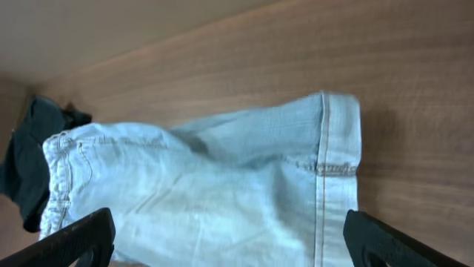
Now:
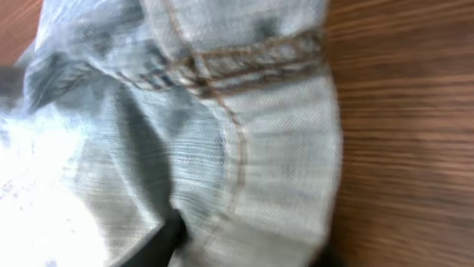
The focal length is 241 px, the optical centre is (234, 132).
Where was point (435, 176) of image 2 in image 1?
[386, 215]
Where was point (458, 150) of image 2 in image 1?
[393, 206]
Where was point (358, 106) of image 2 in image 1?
[360, 187]
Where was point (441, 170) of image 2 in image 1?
[387, 213]
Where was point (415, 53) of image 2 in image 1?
[379, 172]
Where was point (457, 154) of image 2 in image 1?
[392, 208]
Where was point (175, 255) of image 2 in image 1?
on the gripper
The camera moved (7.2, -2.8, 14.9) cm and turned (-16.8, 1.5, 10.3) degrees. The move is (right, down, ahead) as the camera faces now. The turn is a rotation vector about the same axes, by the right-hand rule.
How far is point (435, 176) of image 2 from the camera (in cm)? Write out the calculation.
Same point in image 1: (386, 215)
Lens distortion: small
With the camera's turn undone = (386, 215) rotated by (16.8, -1.5, -10.3) degrees = (377, 115)
Shift in y = 115 - 176 = -61 px
Pixels from centre = 115 - 132 = -17 px
Depth = (focal length * move down - pixels from centre * move ahead) / shift = (241 * (-2.8) - (-17) * 14.9) / (-61) = (-674.8 - (-253.3)) / (-61) = -421.5 / (-61) = 6.9 cm
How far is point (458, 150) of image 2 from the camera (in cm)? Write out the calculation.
Same point in image 1: (393, 206)
Lens distortion: small
With the camera's turn undone = (393, 206) rotated by (16.8, -1.5, -10.3) degrees = (384, 106)
Shift in x = 384 - 458 = -74 px
Pixels from centre = 384 - 234 = 150 px
Depth = (focal length * move right - pixels from centre * move ahead) / shift = (241 * 7.2 - 150 * 14.9) / (-74) = (1735.2 - 2235) / (-74) = -499.8 / (-74) = 6.8 cm
